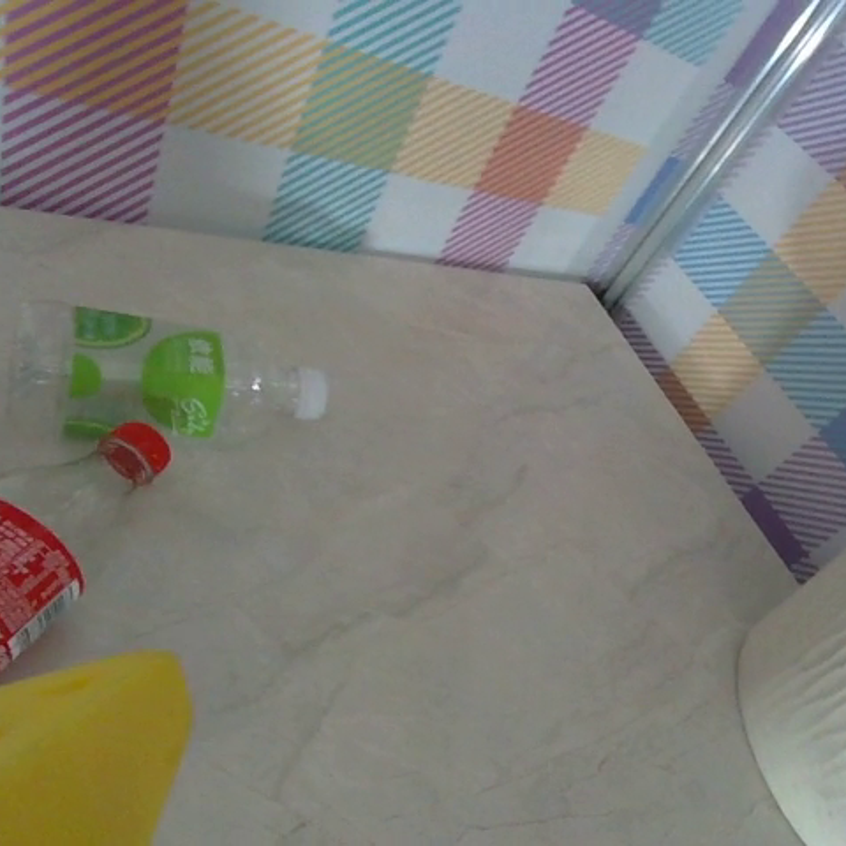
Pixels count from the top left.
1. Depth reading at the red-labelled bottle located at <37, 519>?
Estimated at 282 mm.
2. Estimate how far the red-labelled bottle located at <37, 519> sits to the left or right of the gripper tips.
202 mm left, approximately.
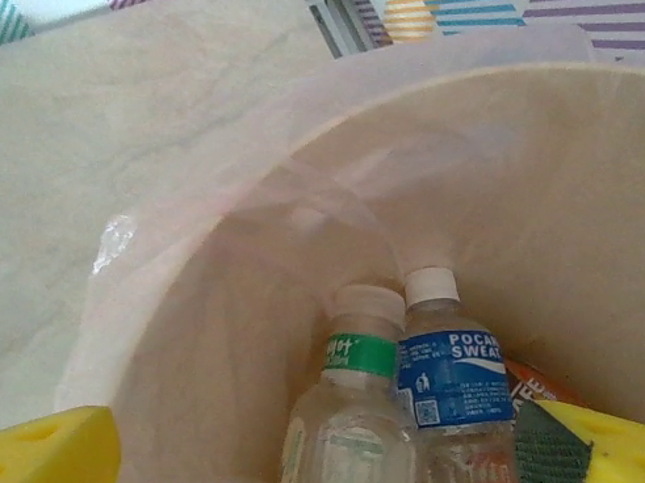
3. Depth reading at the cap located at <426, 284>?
Estimated at 265 mm.
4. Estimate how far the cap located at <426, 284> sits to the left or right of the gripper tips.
58 mm right, approximately.
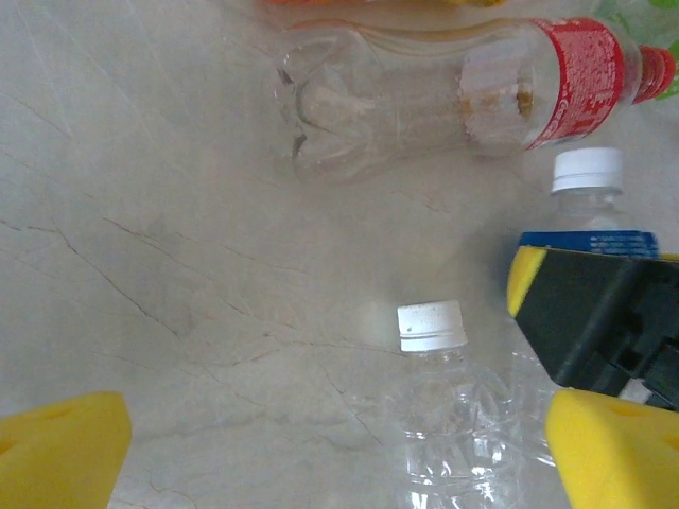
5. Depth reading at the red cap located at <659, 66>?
Estimated at 237 mm.
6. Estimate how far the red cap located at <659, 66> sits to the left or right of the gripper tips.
187 mm right, approximately.
